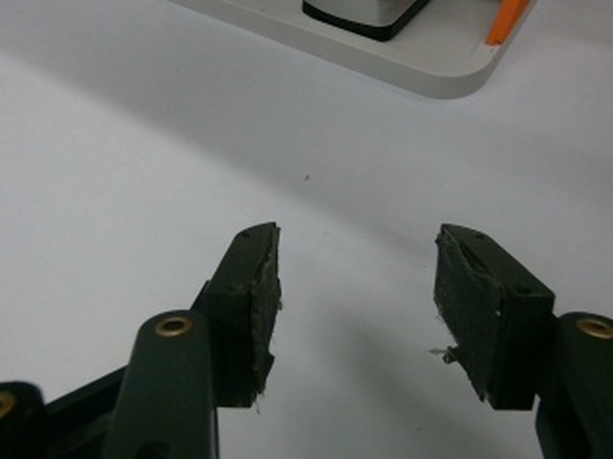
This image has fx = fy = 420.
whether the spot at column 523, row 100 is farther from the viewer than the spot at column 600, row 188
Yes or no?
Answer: yes
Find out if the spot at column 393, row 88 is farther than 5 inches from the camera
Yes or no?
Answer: yes
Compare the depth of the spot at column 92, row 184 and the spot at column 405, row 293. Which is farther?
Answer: the spot at column 92, row 184
